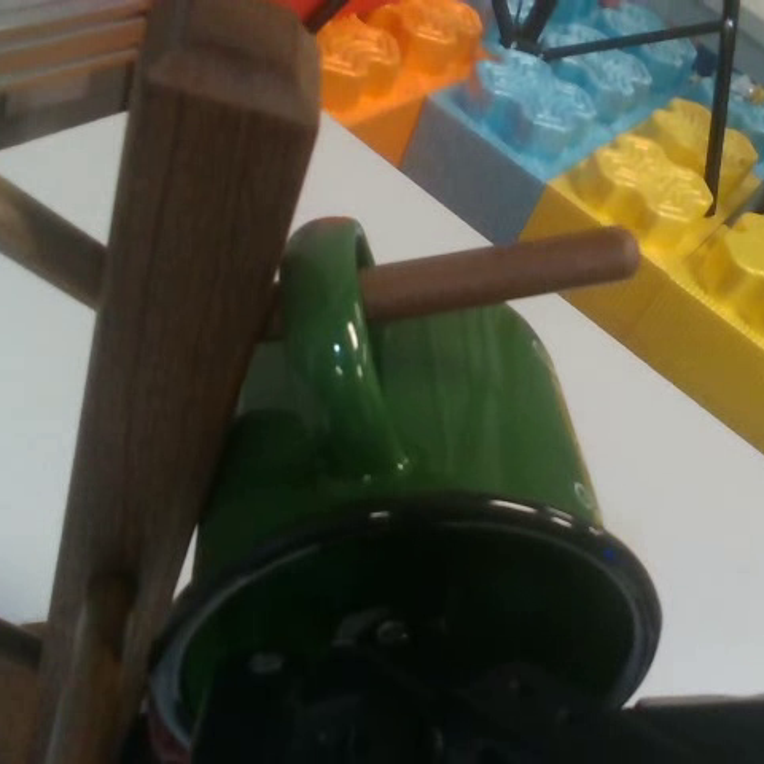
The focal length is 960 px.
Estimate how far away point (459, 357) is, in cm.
18.0
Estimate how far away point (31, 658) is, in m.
0.223
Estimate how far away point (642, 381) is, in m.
0.598
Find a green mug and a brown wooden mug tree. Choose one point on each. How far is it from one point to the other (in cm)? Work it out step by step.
Green mug: at (405, 492), depth ≈ 14.9 cm
Brown wooden mug tree: at (179, 290), depth ≈ 13.7 cm
Gap in the image plane ≈ 4.3 cm
Depth gap = 14.9 - 13.7 = 1.2 cm
Distance = sqrt(gap in the image plane^2 + depth gap^2) = sqrt(4.3^2 + 1.2^2) = 4.5 cm
